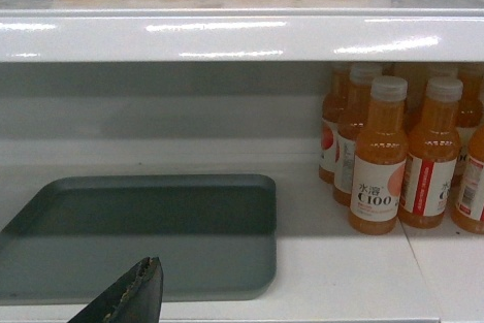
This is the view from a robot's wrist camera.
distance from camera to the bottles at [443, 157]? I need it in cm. 49.9 centimetres
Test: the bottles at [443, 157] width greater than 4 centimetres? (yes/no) Yes
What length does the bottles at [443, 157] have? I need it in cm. 19.5 centimetres
